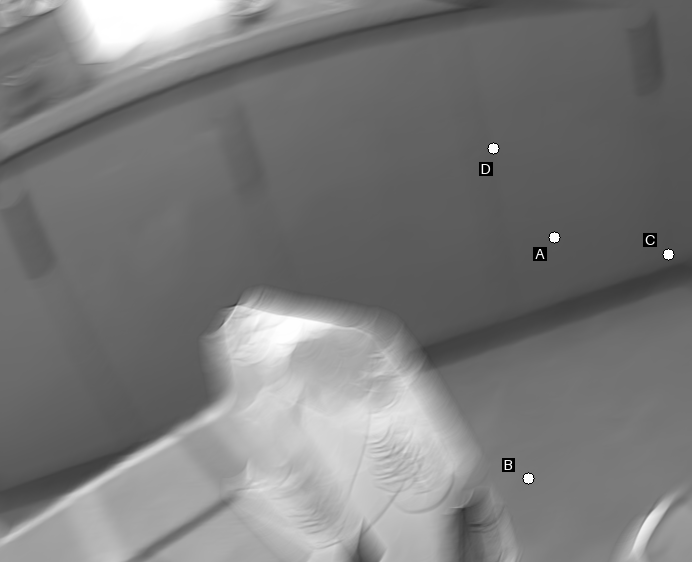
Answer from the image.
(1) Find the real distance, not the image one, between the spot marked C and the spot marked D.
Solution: 20.5 inches
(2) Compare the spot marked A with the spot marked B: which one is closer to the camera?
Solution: the spot marked B
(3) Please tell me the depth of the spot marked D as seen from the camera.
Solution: 45.1 inches
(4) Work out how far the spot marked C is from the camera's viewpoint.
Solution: 51.1 inches
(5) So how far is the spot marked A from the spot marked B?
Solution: 20.5 inches
